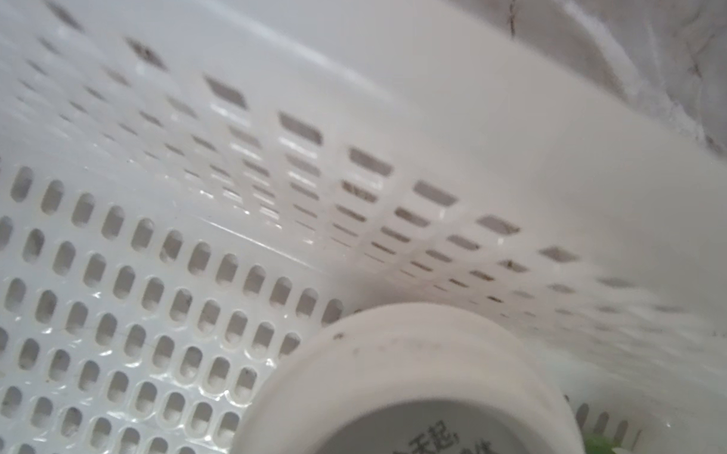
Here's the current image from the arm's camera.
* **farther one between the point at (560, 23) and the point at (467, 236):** The point at (560, 23)
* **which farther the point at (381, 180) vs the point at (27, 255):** The point at (27, 255)
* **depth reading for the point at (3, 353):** 5.5 inches
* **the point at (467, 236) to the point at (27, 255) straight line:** 5.6 inches
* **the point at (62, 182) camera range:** 5.4 inches
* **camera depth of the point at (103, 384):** 5.5 inches
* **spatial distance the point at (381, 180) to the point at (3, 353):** 5.8 inches
